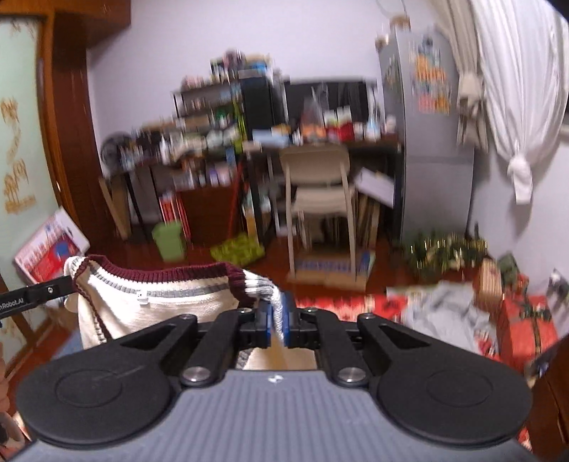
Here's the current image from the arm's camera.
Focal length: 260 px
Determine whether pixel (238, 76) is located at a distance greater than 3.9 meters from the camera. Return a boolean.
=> False
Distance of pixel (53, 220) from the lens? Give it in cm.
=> Around 127.7 centimeters.
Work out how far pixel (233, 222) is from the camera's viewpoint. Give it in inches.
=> Around 75.3 inches.
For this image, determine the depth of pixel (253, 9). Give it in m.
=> Around 1.565 meters.
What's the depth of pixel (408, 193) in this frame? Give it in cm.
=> Around 148.3 centimeters.
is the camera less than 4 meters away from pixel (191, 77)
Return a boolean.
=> True
